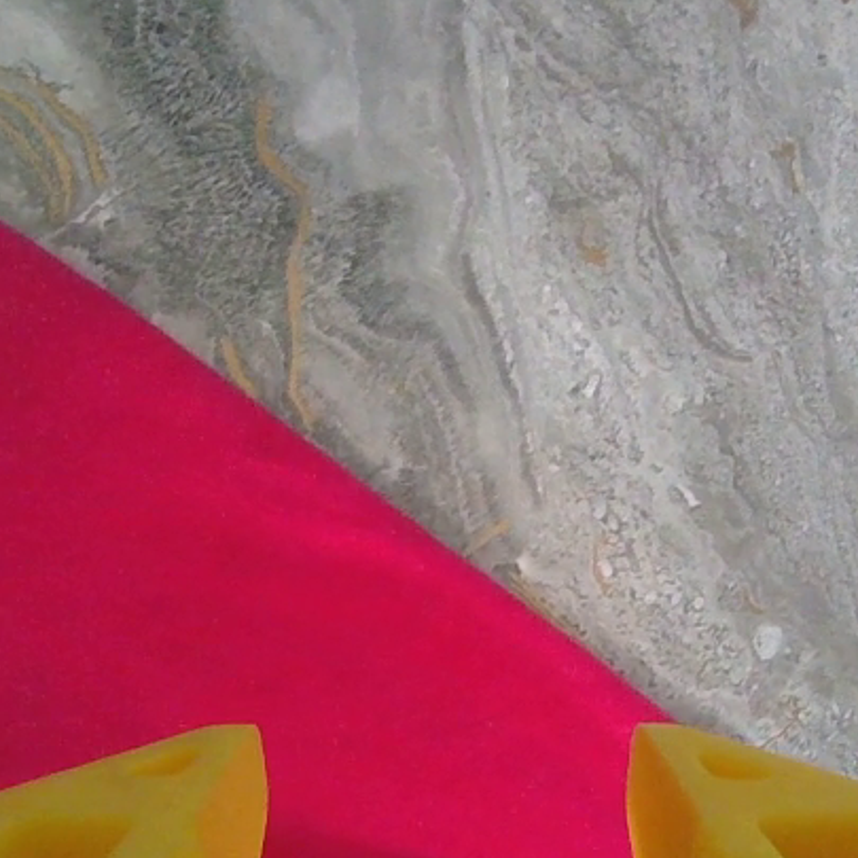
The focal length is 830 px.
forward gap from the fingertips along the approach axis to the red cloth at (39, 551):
6.0 cm
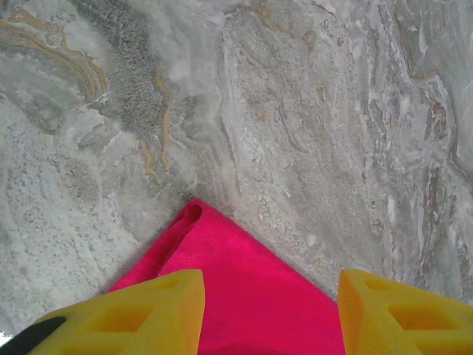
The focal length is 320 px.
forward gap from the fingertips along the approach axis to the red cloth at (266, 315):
10.7 cm
